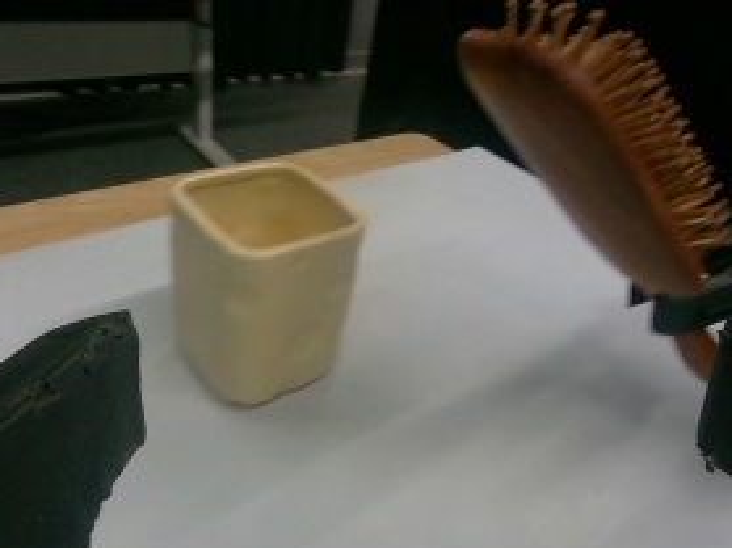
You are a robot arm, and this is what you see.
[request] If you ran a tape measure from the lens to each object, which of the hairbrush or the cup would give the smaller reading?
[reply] The hairbrush
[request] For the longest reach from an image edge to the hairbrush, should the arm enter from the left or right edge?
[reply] Left
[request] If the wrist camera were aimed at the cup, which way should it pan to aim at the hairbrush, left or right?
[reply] Right
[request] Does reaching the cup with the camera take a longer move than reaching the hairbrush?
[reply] Yes
